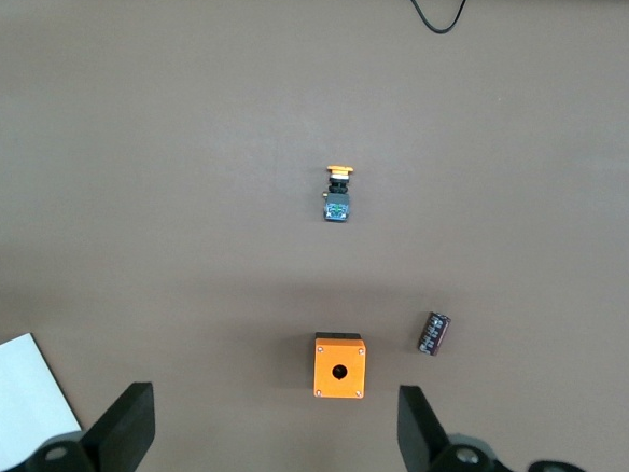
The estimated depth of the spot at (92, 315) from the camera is 65.0 cm.
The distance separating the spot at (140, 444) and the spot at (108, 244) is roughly 57.4 cm.
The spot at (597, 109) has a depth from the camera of 63.3 cm.
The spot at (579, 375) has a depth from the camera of 66.6 cm.
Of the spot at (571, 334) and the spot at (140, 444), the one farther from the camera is the spot at (571, 334).
